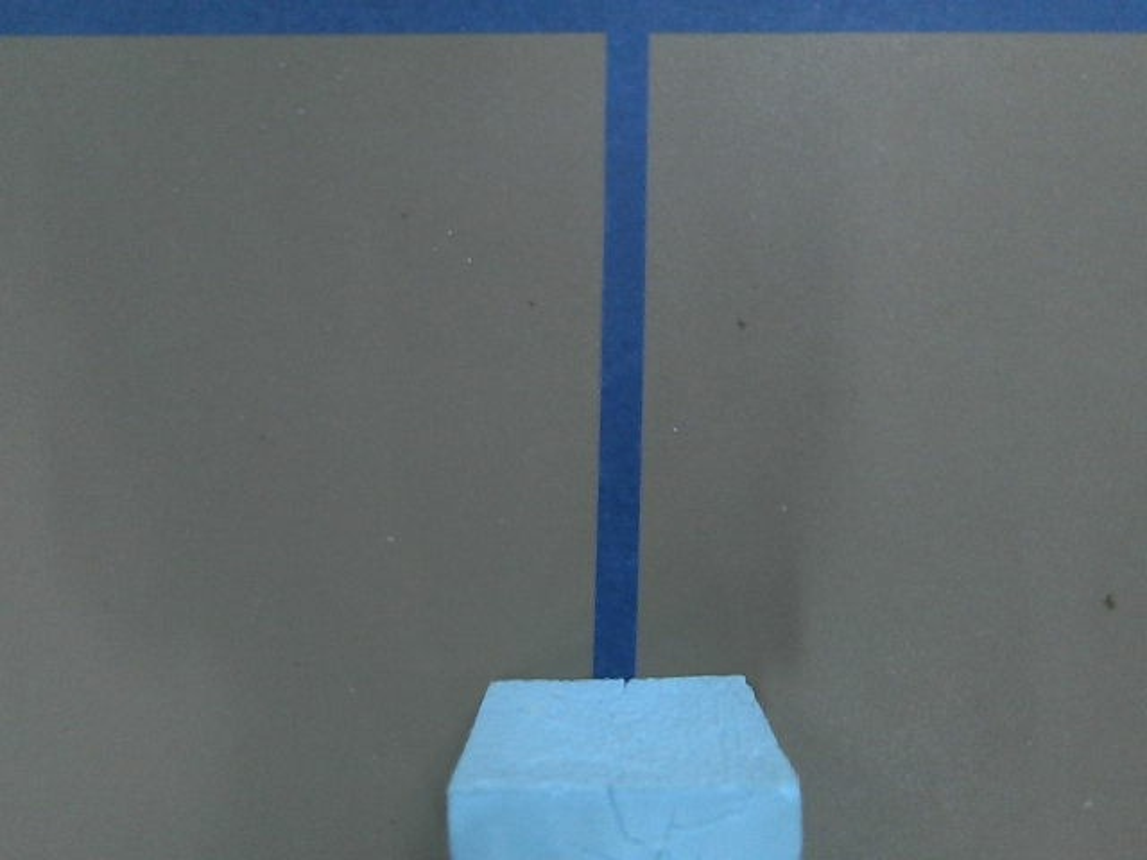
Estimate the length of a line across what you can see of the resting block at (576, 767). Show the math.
Real span: about 5.5 cm
Endpoints: (457, 767), (791, 767)
Apparent span = 791 - 457 = 334 px
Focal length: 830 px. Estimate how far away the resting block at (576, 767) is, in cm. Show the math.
Depth = focal length * real span / apparent span = 830 * 5.5 / 334 = 13.7 cm
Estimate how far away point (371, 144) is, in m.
0.20
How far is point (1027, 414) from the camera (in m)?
0.19
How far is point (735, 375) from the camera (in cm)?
19.3
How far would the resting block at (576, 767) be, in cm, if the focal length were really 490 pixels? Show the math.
Depth = focal length * real span / apparent span = 490 * 5.5 / 334 = 8.1 cm
